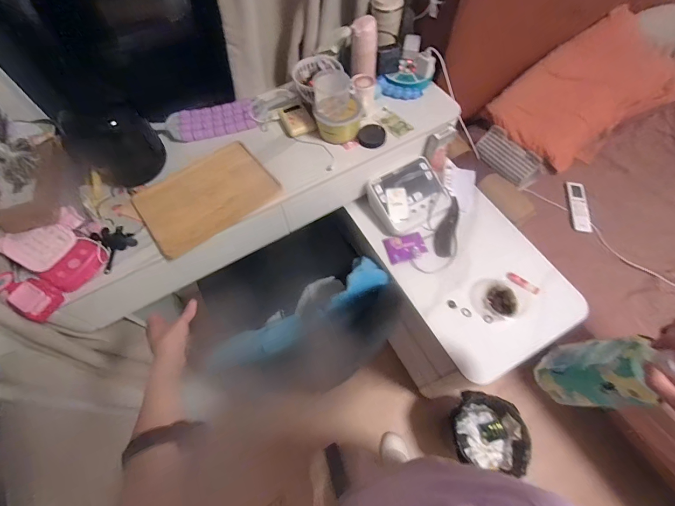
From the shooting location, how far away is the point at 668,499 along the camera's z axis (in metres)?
0.98

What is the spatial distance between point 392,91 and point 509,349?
76.0 cm

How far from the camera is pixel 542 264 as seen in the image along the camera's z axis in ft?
2.89

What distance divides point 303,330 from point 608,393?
3.115 feet

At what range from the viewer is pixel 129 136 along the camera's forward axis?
0.74 m

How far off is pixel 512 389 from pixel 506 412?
0.13 m

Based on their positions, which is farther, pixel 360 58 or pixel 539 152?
pixel 539 152

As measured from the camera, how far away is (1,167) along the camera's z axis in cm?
64.5

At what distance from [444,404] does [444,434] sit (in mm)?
101

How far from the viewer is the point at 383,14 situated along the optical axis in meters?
0.92

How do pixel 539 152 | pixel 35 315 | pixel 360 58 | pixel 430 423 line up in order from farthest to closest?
pixel 430 423 > pixel 539 152 > pixel 360 58 > pixel 35 315

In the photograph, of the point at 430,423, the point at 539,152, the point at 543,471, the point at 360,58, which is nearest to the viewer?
the point at 360,58

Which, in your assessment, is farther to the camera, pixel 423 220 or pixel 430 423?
pixel 430 423

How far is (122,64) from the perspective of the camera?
1.11m

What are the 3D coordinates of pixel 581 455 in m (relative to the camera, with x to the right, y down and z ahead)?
(0.781, 0.649, 1.043)

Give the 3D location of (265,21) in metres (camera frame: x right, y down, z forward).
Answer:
(-0.194, -0.628, 0.888)

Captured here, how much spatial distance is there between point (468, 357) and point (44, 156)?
1.04 m

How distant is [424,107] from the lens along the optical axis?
40.84 inches

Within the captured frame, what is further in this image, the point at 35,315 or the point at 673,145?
the point at 673,145

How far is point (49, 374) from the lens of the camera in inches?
33.02

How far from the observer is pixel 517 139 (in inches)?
43.70

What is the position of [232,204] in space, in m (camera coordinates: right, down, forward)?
(-0.254, -0.118, 0.793)

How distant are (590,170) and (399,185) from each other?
29.00 inches
